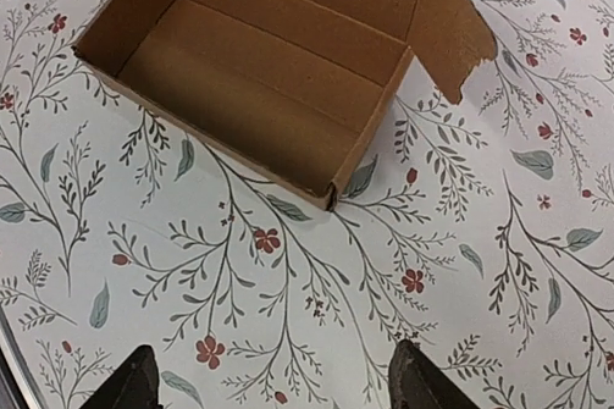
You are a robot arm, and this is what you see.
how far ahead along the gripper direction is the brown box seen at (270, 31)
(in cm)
22.2 cm
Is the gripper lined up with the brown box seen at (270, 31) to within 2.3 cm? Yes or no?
no
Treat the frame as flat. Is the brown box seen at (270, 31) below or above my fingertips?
above
